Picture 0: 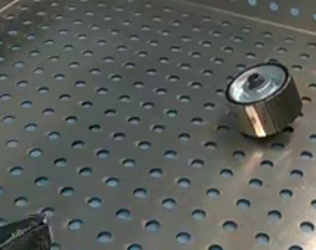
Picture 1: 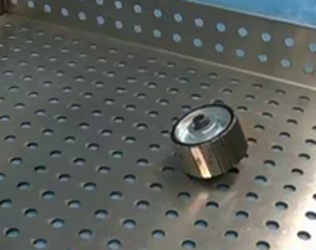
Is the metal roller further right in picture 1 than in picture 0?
no

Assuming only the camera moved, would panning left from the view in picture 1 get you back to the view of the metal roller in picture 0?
yes

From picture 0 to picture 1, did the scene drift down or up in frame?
down

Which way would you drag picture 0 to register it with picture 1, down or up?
down

